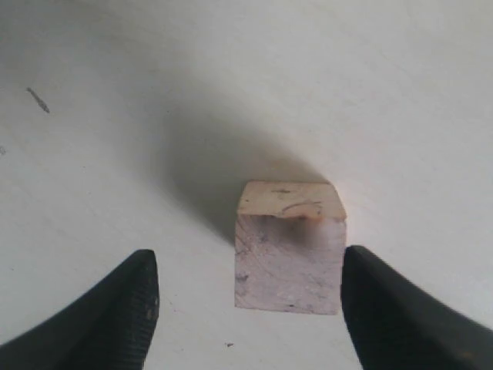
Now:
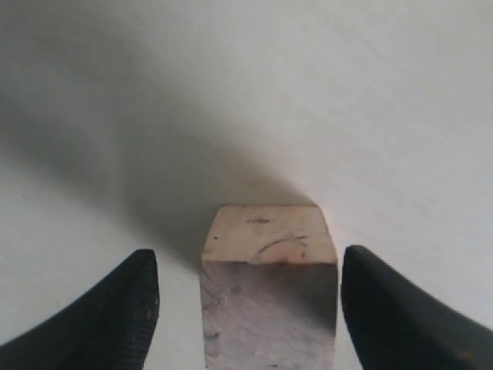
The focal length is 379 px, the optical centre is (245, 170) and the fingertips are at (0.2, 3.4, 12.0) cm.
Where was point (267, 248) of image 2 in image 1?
[289, 208]
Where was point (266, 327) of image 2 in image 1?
[287, 272]
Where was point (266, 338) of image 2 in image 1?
[286, 281]
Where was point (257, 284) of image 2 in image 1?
[281, 235]
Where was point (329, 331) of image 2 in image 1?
[337, 276]
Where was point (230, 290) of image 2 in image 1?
[259, 239]
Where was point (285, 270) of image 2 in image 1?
[304, 223]
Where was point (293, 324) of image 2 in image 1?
[309, 269]
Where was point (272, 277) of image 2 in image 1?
[293, 230]
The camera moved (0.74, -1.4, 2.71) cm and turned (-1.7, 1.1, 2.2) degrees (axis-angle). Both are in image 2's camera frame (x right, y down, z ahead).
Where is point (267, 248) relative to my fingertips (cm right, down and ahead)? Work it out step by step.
Match in image 1: (289, 208)
Lens distortion: small
With the camera's turn undone = (289, 208) rotated by (1.7, -1.1, -2.2) degrees = (283, 195)
Shift in y = 195 - 248 = -53 px
Pixels from centre = 195 - 170 = 25 px
Depth = (focal length × move down - pixels from centre × move ahead) / shift = (379 × (-1.4) - 25 × 2.71) / (-53) = (-530.6 - 67.75) / (-53) = -598.35 / (-53) = 11.3 cm
Right of the camera = (x - centre x) × depth / focal length = (267 - 245) × 11.3 / 379 = 0.7 cm
Down from the camera = (y - centre y) × depth / focal length = (248 - 170) × 11.3 / 379 = 2.3 cm
Offset = (right, down, depth) - fingertips = (0.7, 2.3, 11.3) - (0.2, 3.4, 12.0) = (0.5, -1.1, -0.7) cm
If I closed now, would that point be between the fingertips? maybe
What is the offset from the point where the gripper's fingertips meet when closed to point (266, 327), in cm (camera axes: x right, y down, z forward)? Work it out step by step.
Match in image 1: (287, 272)
Lens distortion: small
With the camera's turn undone = (287, 272) rotated by (1.7, -1.1, -2.2) degrees = (283, 258)
Shift in y = 258 - 327 = -69 px
Pixels from centre = 258 - 170 = 88 px
Depth = (focal length × move down - pixels from centre × move ahead) / shift = (379 × (-1.4) - 88 × 2.71) / (-69) = (-530.6 - 238.48) / (-69) = -769.08 / (-69) = 11.1 cm
Right of the camera = (x - centre x) × depth / focal length = (266 - 245) × 11.1 / 379 = 0.6 cm
Down from the camera = (y - centre y) × depth / focal length = (327 - 170) × 11.1 / 379 = 4.6 cm
Offset = (right, down, depth) - fingertips = (0.6, 4.6, 11.1) - (0.2, 3.4, 12.0) = (0.4, 1.2, -0.9) cm
If I closed now, would that point be between the fingertips? yes
